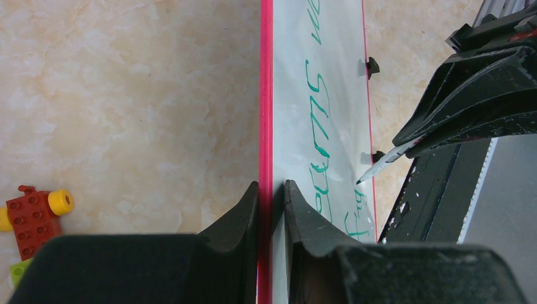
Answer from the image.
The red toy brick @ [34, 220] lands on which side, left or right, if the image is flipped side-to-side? right
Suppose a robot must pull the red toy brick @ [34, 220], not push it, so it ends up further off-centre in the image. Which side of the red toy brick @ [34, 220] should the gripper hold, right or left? left
